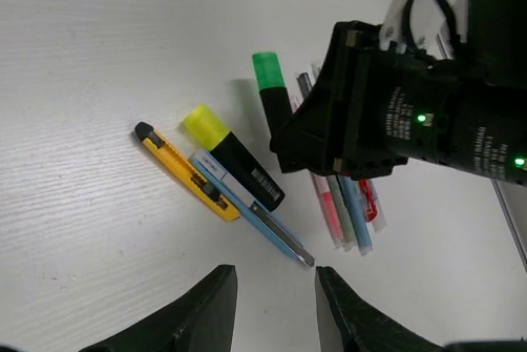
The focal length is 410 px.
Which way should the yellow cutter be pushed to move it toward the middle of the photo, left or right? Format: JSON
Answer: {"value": "right"}
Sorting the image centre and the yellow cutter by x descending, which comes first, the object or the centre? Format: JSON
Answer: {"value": "the centre"}
